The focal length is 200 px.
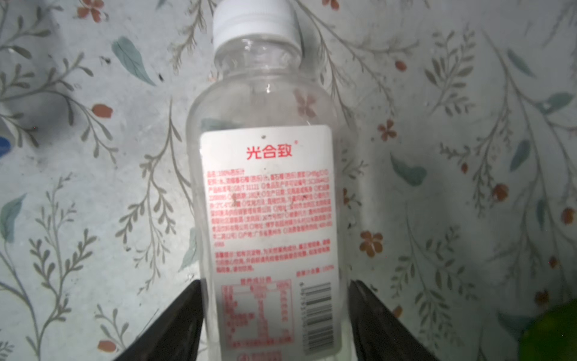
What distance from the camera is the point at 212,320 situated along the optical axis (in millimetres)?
75

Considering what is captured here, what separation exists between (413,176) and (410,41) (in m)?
0.08

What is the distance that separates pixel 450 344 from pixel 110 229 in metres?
0.23

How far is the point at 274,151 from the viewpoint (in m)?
0.07

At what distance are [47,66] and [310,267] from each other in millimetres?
173

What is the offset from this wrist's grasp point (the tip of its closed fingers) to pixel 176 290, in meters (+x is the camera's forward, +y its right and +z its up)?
(0.030, -0.061, -0.015)

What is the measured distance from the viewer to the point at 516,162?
135 mm

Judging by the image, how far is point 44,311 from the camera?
0.396 ft

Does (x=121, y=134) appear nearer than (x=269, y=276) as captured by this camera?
No

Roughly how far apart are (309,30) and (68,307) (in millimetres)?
214

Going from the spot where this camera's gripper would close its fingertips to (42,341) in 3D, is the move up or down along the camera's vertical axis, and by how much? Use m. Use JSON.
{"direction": "down", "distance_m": 0.043}

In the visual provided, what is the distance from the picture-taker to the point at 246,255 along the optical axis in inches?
2.86

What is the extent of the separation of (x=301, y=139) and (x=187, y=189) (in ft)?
0.27

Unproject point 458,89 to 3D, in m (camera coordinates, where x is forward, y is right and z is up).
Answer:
(0.130, 0.116, 0.053)

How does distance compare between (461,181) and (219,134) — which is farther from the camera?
(461,181)

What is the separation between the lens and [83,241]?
0.12m

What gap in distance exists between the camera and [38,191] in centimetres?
11.7

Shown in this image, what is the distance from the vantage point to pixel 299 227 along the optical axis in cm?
7.5

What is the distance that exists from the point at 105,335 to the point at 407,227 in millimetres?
199

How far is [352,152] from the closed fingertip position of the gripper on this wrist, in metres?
0.09

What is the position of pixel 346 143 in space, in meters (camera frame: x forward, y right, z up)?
(0.127, 0.043, 0.019)

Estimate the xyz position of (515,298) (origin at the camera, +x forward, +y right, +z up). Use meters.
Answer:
(0.139, 0.163, -0.078)

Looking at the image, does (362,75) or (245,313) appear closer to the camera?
(245,313)

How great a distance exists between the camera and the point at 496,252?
137 millimetres

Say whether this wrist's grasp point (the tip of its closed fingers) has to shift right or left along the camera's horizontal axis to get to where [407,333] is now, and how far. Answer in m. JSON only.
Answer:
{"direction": "right", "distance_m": 0.042}
